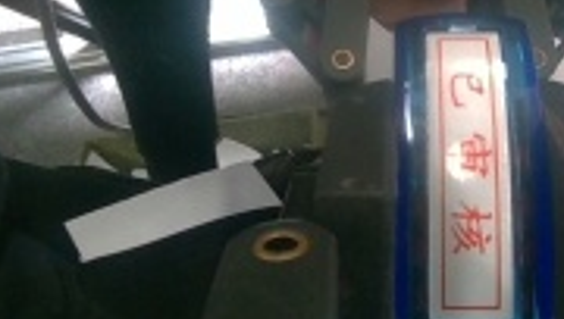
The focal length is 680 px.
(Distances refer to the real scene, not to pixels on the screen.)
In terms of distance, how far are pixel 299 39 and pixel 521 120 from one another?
0.085m

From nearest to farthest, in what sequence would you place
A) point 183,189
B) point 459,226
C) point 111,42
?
1. point 459,226
2. point 183,189
3. point 111,42

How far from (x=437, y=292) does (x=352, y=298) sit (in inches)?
0.46

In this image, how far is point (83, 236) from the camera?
379 millimetres

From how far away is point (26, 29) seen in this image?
62.63 inches

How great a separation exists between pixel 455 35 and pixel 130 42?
1.387 ft

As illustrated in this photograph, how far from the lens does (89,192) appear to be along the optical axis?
410 mm

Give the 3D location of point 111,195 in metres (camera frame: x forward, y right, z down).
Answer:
(0.408, -0.093, 0.019)

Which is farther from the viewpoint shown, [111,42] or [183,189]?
[111,42]

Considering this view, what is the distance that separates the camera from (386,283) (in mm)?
77

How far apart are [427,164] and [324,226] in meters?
0.017

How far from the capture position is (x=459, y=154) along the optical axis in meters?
0.083

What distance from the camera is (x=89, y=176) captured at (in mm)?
427

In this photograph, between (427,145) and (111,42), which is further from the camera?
(111,42)

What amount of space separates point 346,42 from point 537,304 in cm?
8.3

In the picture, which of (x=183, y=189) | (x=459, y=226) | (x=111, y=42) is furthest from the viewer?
(x=111, y=42)

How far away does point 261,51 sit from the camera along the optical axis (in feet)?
4.564

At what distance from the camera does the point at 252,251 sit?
7.1cm

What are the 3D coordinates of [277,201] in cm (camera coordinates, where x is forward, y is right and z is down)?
(38.1, -0.1, 2.3)

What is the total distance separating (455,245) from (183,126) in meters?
0.479

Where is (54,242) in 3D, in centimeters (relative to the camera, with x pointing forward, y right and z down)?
(37.5, -11.2, 4.1)

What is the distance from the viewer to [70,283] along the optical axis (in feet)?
1.127
